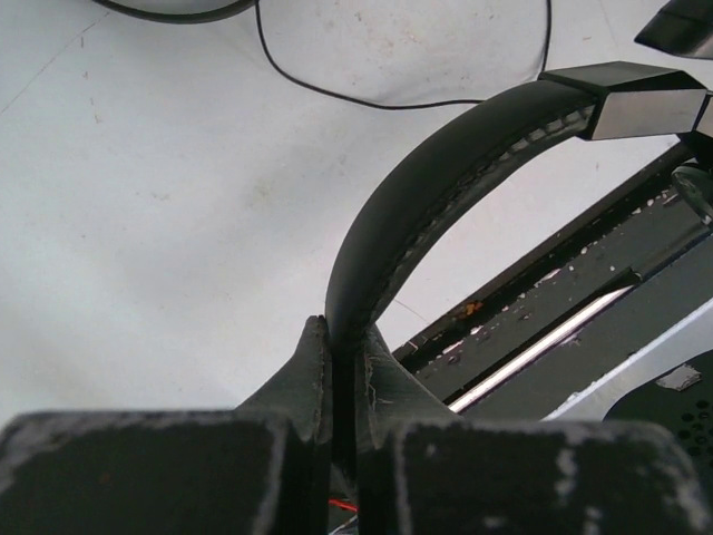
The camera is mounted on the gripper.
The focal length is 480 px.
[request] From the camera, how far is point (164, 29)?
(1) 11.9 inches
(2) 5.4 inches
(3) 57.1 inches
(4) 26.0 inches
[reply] (1) 11.9 inches
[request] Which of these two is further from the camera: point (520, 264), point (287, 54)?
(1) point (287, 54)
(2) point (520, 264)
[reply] (2) point (520, 264)
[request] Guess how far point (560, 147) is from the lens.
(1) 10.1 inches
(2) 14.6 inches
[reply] (2) 14.6 inches
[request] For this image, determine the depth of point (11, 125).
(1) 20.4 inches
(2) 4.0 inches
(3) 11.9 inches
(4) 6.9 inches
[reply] (3) 11.9 inches
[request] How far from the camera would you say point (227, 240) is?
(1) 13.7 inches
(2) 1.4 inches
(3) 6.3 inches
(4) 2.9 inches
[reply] (1) 13.7 inches
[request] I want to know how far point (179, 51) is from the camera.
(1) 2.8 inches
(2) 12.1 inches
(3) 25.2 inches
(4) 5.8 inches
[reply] (2) 12.1 inches
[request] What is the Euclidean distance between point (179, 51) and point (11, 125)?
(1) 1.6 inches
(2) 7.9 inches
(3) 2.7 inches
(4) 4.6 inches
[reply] (4) 4.6 inches
